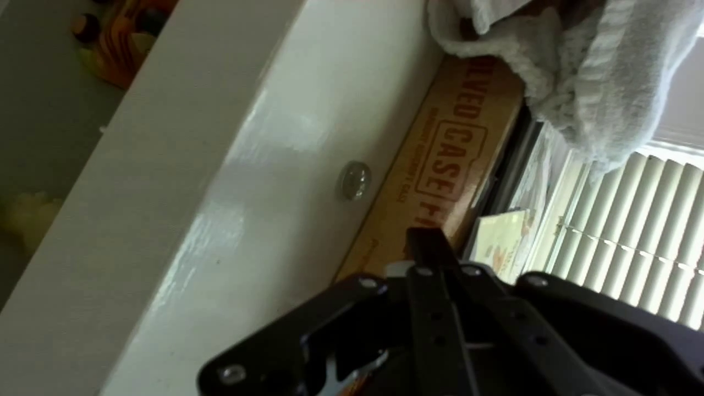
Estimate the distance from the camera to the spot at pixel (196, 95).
About 14.5 centimeters

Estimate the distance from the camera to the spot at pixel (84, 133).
About 45.0 centimeters

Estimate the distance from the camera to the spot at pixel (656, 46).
About 20.3 centimeters

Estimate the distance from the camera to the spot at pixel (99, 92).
About 45.1 centimeters

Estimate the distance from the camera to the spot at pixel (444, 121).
About 23.6 centimeters

